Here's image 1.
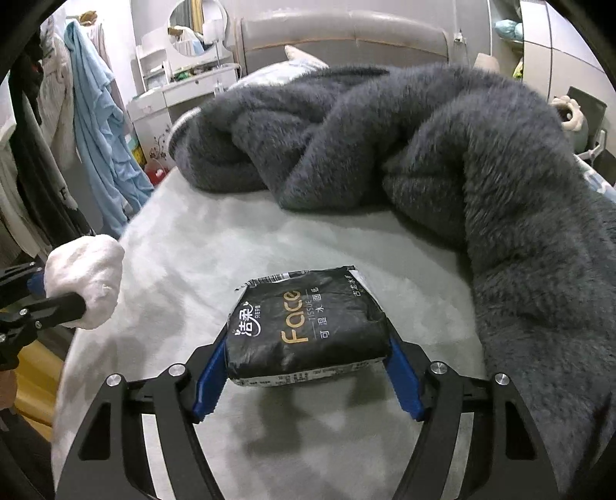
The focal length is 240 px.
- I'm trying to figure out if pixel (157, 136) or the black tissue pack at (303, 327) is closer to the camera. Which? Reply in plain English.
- Checking pixel (157, 136) against the black tissue pack at (303, 327), the one with less depth is the black tissue pack at (303, 327).
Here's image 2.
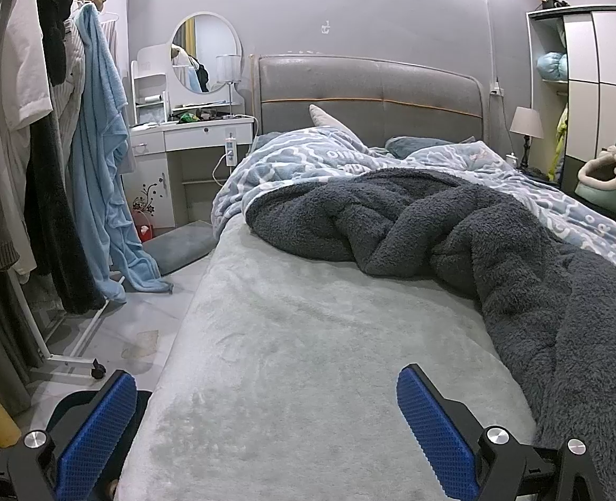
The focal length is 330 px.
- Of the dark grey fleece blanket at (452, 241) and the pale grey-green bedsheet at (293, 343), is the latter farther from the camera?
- no
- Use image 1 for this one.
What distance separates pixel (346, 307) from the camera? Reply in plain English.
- The range from the camera to pixel (346, 307) is 10.8cm.
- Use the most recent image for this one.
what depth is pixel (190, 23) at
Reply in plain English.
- Looking through the camera, pixel (190, 23) is about 156.8cm away.
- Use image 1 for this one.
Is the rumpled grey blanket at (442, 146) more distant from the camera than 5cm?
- yes
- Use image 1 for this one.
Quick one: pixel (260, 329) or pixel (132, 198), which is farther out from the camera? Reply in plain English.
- Ranking pixel (132, 198) and pixel (260, 329) by depth, the farther comes out as pixel (132, 198).
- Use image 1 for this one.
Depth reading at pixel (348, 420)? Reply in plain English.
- Pixel (348, 420) sits 10.8cm from the camera.
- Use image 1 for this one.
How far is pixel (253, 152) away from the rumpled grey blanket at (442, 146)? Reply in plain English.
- The vector from pixel (253, 152) to the rumpled grey blanket at (442, 146) has a length of 18.7cm.
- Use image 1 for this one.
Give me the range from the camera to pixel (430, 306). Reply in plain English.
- Pixel (430, 306) has a depth from the camera of 15.5cm.
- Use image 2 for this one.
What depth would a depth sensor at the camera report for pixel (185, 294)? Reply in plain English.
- In camera coordinates, pixel (185, 294) has a depth of 127.4cm.
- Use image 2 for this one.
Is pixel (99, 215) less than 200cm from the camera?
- yes
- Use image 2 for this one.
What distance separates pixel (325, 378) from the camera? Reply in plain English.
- The depth of pixel (325, 378) is 31.5cm.
